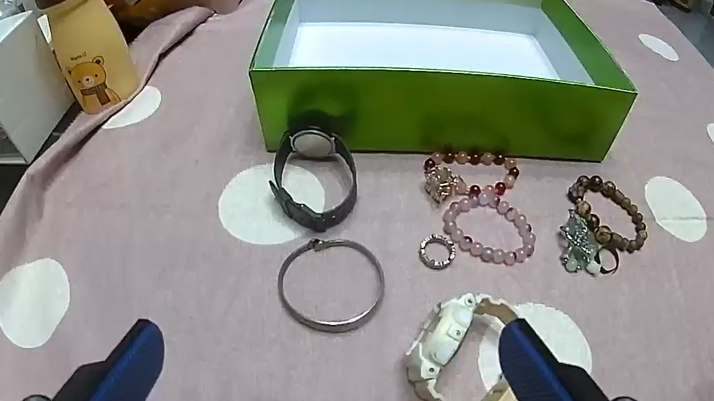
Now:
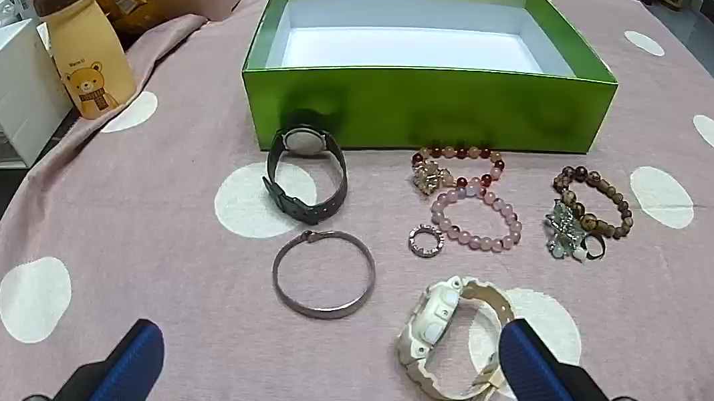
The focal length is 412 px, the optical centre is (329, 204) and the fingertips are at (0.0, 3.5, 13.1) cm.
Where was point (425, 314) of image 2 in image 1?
[436, 333]
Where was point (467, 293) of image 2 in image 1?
[479, 310]
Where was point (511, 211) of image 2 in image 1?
[524, 222]
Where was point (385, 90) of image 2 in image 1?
[397, 92]
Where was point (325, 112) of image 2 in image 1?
[334, 114]
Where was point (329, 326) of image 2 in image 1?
[335, 340]
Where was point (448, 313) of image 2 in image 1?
[460, 333]
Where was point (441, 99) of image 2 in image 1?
[455, 103]
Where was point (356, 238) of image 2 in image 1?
[365, 247]
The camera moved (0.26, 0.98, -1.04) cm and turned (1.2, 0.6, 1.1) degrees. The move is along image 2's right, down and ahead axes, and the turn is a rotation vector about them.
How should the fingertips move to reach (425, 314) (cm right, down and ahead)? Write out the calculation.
Same point in image 1: (436, 333)
Lens distortion: too large to triangulate
Depth by eye ≈ 18.3 cm
Right of the camera ≈ 4.5 cm
Down from the camera ≈ 5.1 cm
From the fingertips = (right, down, depth) - fingertips = (4.5, 5.1, 18.3) - (0.0, 3.5, 13.1) = (4.5, 1.6, 5.2) cm
Between the fingers? no
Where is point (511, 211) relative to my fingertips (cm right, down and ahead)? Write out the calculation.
Same point in image 1: (524, 222)
Lens distortion: noticeable, but triangulation still works here
With the camera's turn undone = (524, 222) rotated by (-1.2, -0.6, -1.1) degrees = (519, 227)
Shift in y = 227 - 211 = 16 px
Pixels from centre = 227 - 204 = 23 px
Depth = (focal length × move down - pixels from centre × move ahead) / shift = (412 × 0.98 - 23 × (-1.04)) / 16 = (403.76 - (-23.92)) / 16 = 427.68 / 16 = 26.7 cm
Right of the camera ≈ 12.7 cm
Down from the camera ≈ 0.5 cm
From the fingertips = (right, down, depth) - fingertips = (12.7, 0.5, 26.7) - (0.0, 3.5, 13.1) = (12.7, -3.0, 13.6) cm
Between the fingers? no
